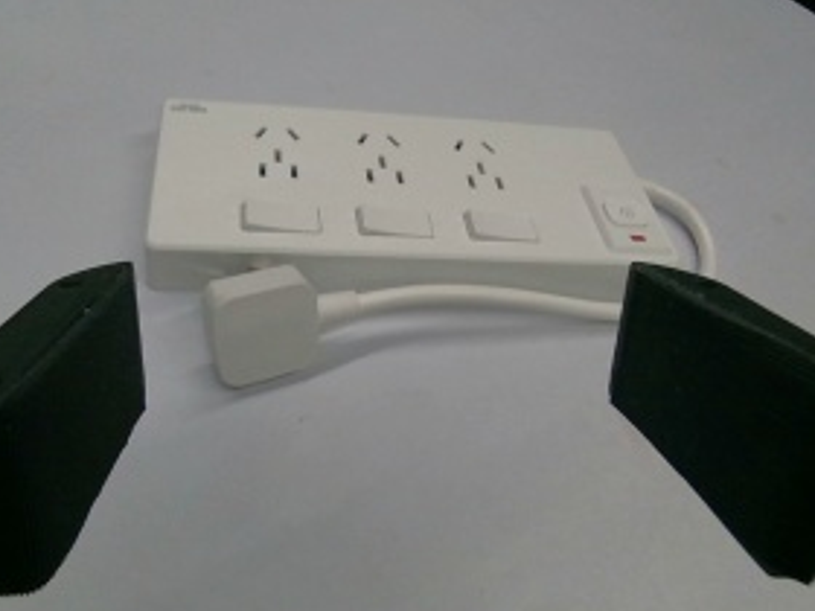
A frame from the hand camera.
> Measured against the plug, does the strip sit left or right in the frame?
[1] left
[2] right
2
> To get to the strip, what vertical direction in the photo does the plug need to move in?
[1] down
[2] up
2
